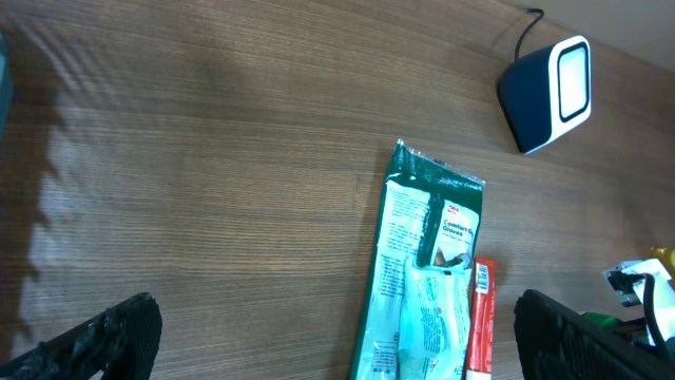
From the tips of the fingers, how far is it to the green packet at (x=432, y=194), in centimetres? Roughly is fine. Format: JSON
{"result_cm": 30}

